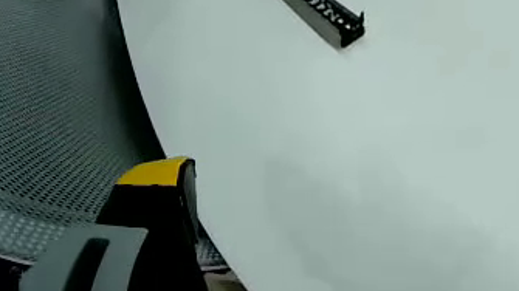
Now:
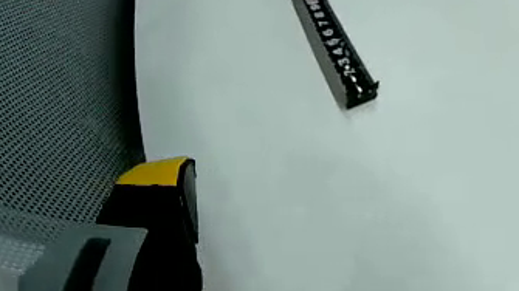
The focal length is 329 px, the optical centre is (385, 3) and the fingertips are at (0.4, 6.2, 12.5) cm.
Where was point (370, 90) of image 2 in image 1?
[357, 25]
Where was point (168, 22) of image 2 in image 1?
[157, 28]
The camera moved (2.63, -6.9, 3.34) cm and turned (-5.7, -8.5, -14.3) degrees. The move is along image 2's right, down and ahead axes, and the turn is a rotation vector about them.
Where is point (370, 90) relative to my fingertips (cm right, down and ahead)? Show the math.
Match in image 1: (357, 25)
Lens distortion: small
With the camera's turn undone = (357, 25) rotated by (5.7, 8.5, 14.3) degrees = (405, -9)
Disparity in y = -9 - 90 = -99 px
Pixels from centre = -9 - 3 = -12 px
Depth = (focal length * move down - pixels from centre * move ahead) / disparity = (329 * (-6.9) - (-12) * 3.34) / (-99) = (-2270.1 - (-40.08)) / (-99) = -2230.02 / (-99) = 22.5 cm
Right of the camera: about -1.1 cm
Down from the camera: about 6.1 cm
Offset = (right, down, depth) - fingertips = (-1.1, 6.1, 22.5) - (0.4, 6.2, 12.5) = (-1.5, -0.1, 10.0) cm
If I closed now, would that point be between the fingertips? no
